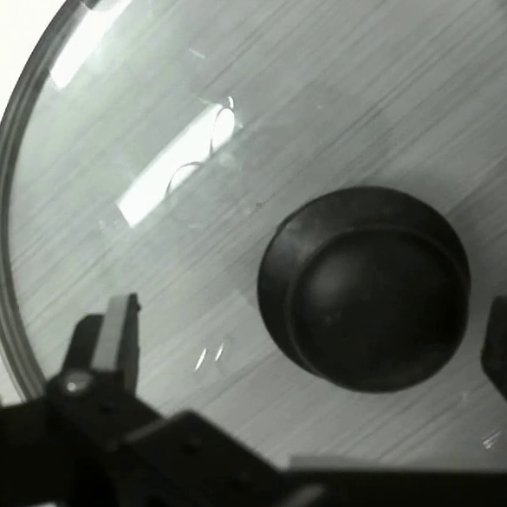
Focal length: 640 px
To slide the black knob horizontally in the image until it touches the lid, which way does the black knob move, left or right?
right

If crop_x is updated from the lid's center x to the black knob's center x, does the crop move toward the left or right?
left

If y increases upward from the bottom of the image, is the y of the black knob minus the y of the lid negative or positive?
negative

